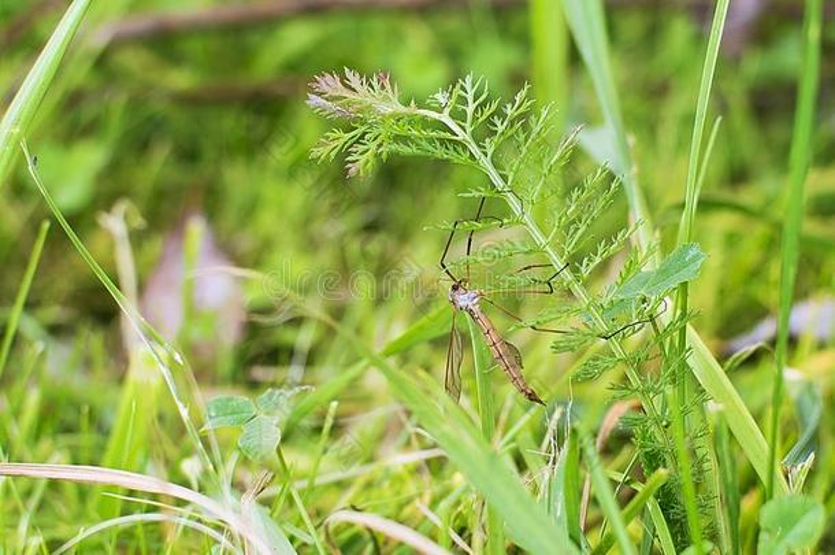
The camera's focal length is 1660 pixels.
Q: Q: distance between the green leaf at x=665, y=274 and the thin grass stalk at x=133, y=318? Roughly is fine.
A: 7 centimeters
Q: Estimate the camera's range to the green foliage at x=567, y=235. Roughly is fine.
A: 21 centimeters
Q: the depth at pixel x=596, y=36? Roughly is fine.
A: 25 centimeters
